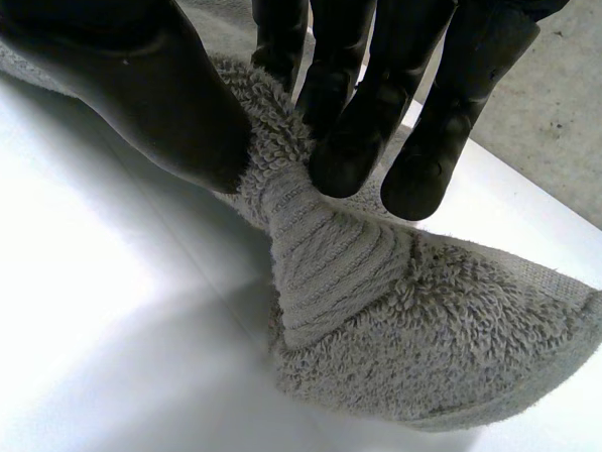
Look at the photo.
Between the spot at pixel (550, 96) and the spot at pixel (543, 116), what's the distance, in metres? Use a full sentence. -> Between the spot at pixel (550, 96) and the spot at pixel (543, 116), the distance is 0.027 m.
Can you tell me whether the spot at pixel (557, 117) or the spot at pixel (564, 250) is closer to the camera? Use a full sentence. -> Between the spot at pixel (557, 117) and the spot at pixel (564, 250), the lens is nearest to the spot at pixel (564, 250).
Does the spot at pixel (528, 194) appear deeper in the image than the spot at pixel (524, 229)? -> Yes.
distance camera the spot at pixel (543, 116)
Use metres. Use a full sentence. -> The picture puts the spot at pixel (543, 116) at a depth of 0.548 m.
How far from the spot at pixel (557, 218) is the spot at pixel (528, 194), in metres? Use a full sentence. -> The distance of the spot at pixel (528, 194) from the spot at pixel (557, 218) is about 0.046 m.
